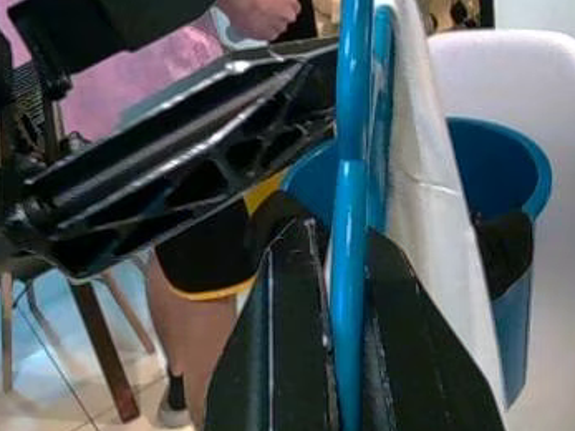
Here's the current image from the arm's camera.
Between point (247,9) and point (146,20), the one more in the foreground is point (146,20).
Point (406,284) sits 8.2 cm from the camera.
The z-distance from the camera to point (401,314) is 7.8 cm.
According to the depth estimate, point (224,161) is 13.1 cm from the camera.
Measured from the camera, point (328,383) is 7.1 cm away.
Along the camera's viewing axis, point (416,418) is 6.7 cm out.
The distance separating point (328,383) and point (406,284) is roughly 1.8 cm.
